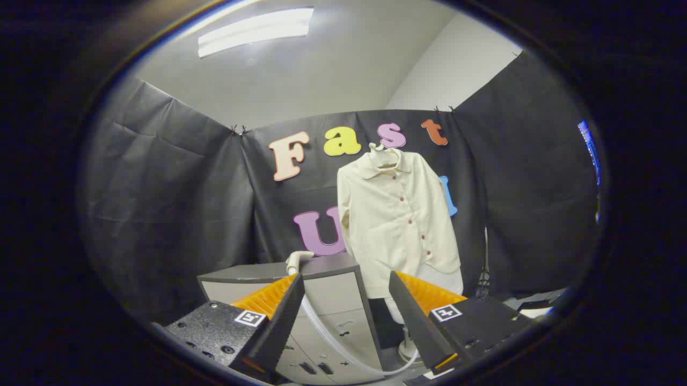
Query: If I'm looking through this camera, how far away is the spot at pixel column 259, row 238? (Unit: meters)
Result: Roughly 0.852 meters
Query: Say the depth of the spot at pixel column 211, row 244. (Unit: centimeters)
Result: Roughly 61.6 centimeters
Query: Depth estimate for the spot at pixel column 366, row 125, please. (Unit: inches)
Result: Roughly 44.5 inches
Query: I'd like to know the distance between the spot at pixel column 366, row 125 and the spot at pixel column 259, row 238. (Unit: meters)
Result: Roughly 1.076 meters
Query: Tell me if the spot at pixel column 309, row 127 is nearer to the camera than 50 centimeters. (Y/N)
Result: N
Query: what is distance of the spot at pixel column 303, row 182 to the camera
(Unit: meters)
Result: Roughly 0.987 meters
